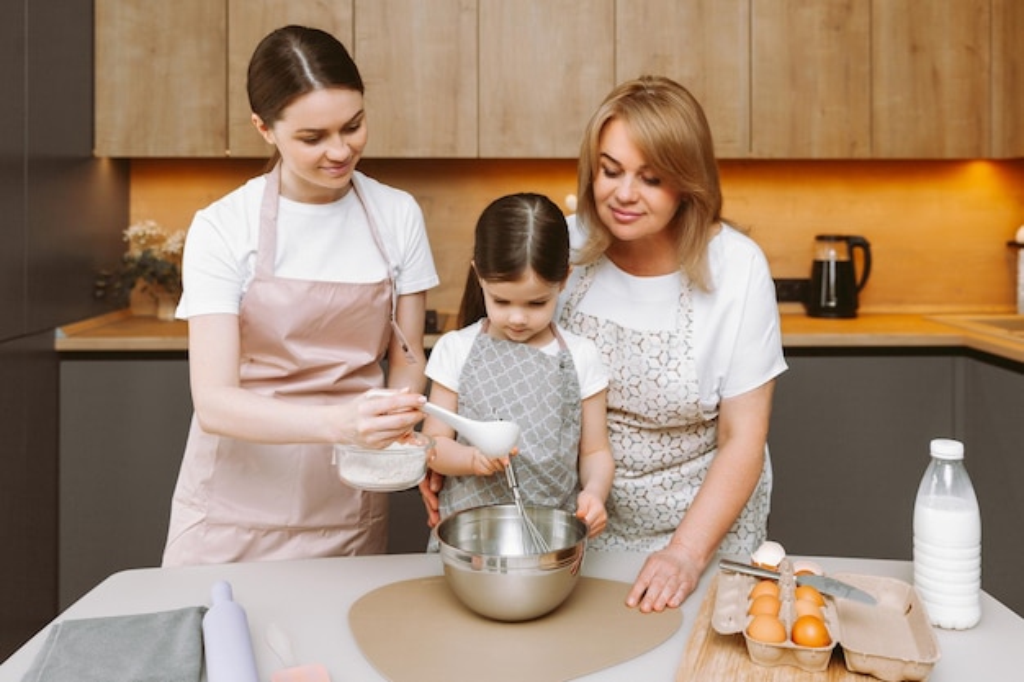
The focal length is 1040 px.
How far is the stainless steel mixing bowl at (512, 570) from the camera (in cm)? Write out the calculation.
Opposite edges: (438, 549), (586, 549)
Actual size ≈ 15.9 cm
Apparent size = 586 − 438 = 148 px
Depth = focal length × actual size ÷ apparent size = 1040 × 15.9 ÷ 148 = 111.7 cm
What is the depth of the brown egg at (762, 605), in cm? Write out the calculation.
Opposite edges: (749, 605), (780, 605)
Actual size ≈ 3.2 cm
Apparent size = 780 − 749 = 31 px
Depth = focal length × actual size ÷ apparent size = 1040 × 3.2 ÷ 31 = 107.4 cm
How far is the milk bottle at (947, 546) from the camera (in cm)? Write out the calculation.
Opposite edges: (947, 439), (947, 629)
Actual size ≈ 20.9 cm
Apparent size = 629 − 439 = 190 px
Depth = focal length × actual size ÷ apparent size = 1040 × 20.9 ÷ 190 = 114.4 cm
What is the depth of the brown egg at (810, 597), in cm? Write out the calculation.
Opposite edges: (794, 592), (824, 602)
Actual size ≈ 3.3 cm
Apparent size = √((824 − 794)² + (602 − 592)²) = 32 px
Depth = focal length × actual size ÷ apparent size = 1040 × 3.3 ÷ 32 = 107.2 cm
